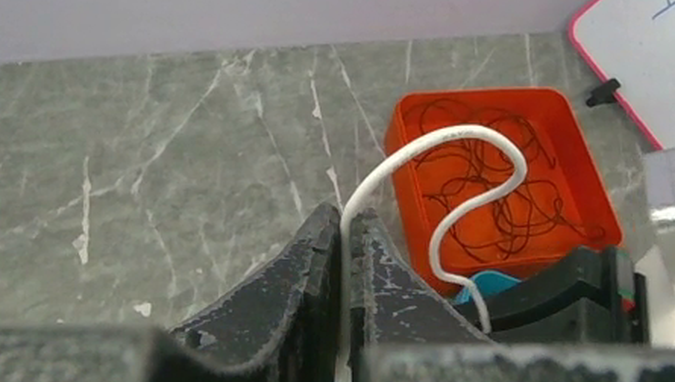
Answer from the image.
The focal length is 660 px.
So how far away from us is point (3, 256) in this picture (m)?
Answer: Depth: 0.555 m.
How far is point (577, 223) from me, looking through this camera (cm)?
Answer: The depth is 63.1 cm.
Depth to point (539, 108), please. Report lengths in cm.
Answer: Point (539, 108) sits about 67.0 cm away.
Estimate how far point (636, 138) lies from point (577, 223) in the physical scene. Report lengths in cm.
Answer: About 15.7 cm, straight-line.
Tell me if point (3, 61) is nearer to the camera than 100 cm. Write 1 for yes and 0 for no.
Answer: 1
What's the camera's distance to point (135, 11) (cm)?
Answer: Estimated at 63.0 cm.
